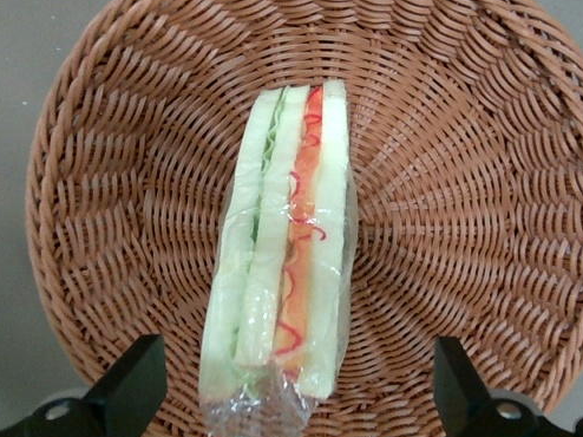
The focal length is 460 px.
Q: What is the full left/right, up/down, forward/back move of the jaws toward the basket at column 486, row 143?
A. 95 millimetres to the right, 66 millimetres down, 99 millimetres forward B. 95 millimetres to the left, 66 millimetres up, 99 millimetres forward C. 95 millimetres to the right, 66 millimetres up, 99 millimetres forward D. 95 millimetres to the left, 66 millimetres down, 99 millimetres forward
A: C
